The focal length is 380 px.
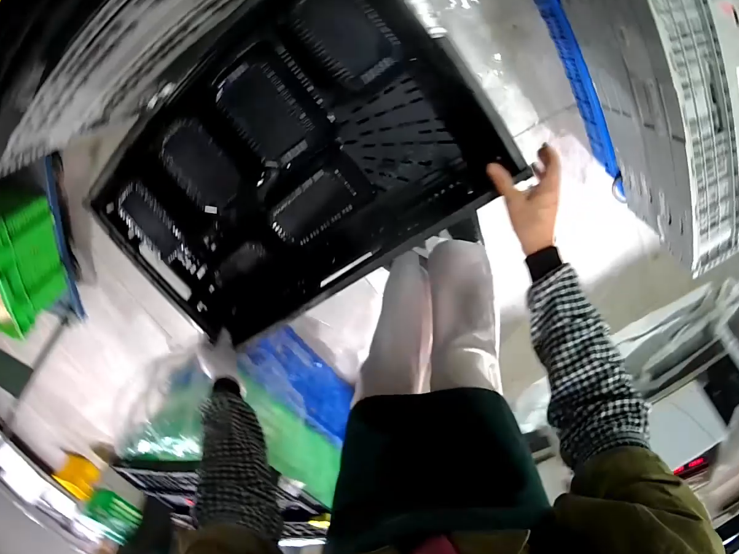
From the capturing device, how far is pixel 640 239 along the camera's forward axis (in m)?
0.948

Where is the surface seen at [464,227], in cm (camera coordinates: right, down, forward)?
(24.0, -12.3, 93.3)

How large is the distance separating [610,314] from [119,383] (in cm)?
206.4

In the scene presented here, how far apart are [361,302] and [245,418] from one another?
67.9 cm

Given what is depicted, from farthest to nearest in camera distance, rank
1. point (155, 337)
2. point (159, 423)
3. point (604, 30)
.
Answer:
point (155, 337)
point (159, 423)
point (604, 30)

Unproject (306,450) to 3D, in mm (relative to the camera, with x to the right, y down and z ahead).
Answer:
(-182, 488, 982)

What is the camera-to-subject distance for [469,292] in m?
0.745

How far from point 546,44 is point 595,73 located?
0.234 meters

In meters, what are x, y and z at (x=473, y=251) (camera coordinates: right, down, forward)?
(0.248, -0.060, 0.884)

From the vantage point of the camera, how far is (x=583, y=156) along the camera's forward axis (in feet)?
2.840

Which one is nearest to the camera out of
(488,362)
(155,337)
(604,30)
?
(604,30)

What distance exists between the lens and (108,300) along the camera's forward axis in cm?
128.1

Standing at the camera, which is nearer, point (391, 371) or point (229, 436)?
point (229, 436)

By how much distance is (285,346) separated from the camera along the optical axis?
1.103 meters

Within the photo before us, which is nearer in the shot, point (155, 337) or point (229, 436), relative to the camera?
point (229, 436)

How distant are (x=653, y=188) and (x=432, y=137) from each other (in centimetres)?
42.5

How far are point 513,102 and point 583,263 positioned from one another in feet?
1.720

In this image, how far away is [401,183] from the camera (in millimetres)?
610

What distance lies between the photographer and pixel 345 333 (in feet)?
3.992

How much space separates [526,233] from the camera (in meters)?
0.428

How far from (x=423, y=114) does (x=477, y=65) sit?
1.273ft

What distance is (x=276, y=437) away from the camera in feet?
3.074

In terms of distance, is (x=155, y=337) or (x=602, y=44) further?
(x=155, y=337)
